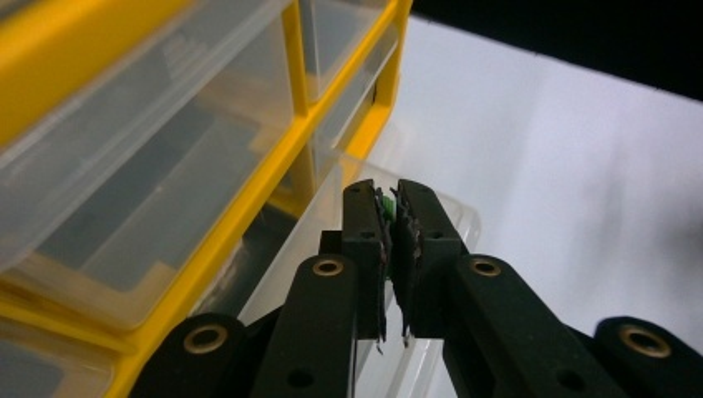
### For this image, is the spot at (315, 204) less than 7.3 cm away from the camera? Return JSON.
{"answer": false}

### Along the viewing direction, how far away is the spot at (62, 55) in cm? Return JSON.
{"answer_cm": 6.1}

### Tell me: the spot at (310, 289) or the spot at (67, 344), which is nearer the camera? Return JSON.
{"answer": "spot at (310, 289)"}

